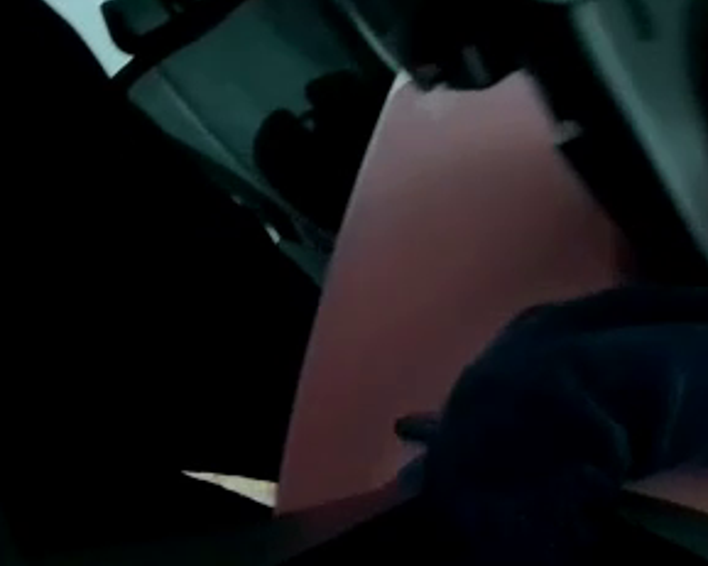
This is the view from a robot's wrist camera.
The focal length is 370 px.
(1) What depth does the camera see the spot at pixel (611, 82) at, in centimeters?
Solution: 5.6 centimeters.
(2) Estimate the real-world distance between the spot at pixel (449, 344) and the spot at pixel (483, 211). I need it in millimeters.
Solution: 77 millimeters.
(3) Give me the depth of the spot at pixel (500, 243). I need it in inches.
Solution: 6.5 inches.
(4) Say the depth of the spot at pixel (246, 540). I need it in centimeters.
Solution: 7.9 centimeters.
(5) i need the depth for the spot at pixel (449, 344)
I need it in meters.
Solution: 0.151 meters.
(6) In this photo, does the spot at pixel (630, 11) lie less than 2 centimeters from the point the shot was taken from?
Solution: No.
